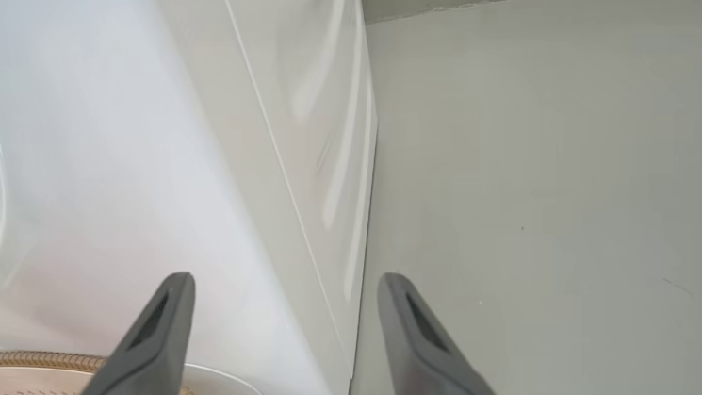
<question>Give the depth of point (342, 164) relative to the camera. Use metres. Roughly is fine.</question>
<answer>Approximately 0.43m.</answer>
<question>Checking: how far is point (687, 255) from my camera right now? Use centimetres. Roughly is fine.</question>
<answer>I'd say 50cm.</answer>
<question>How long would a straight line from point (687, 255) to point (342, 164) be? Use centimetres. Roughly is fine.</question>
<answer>About 36cm, straight-line.</answer>
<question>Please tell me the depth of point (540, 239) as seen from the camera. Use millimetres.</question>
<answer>The depth is 539mm.</answer>
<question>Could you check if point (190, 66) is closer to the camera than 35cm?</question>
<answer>yep</answer>
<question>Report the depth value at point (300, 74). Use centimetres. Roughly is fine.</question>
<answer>Estimated at 30cm.</answer>
